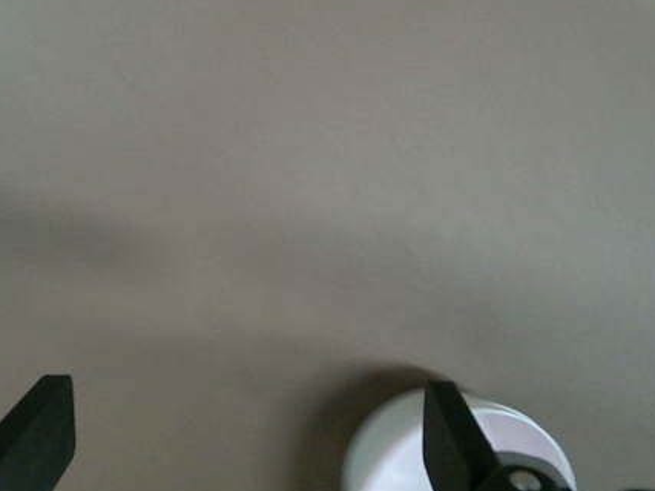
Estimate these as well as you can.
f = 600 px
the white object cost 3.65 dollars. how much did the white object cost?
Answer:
3.65 dollars
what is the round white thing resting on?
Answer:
a plain greyish surface
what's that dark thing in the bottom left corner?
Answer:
it's one of the gripper's black fingers.
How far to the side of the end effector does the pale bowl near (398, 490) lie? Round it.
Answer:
6cm right.
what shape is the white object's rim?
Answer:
it looks round, though part of it is cut off or hidden.
